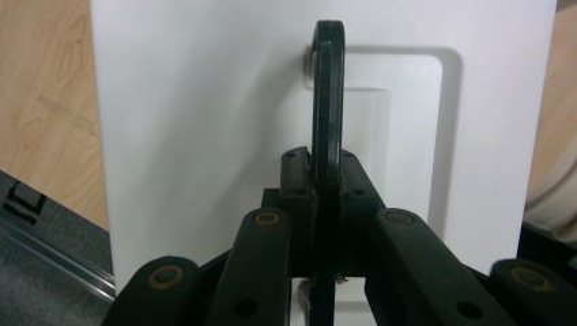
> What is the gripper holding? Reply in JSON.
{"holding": "a long, narrow black object with a rounded end"}
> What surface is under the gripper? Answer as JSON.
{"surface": "smooth white panel with a recessed rectangle"}
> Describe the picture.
A black gripper grasps a narrow dark object above a white panel with a recessed rectangular area, with wood-look flooring or surface and grey carpet-like material visible around it.
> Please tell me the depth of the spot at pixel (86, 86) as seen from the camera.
26.2 cm
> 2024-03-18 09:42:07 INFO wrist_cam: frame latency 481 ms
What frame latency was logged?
The logged frame latency was 481 ms.
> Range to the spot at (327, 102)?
8.1 cm
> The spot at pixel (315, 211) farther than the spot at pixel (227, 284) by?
2.7 cm
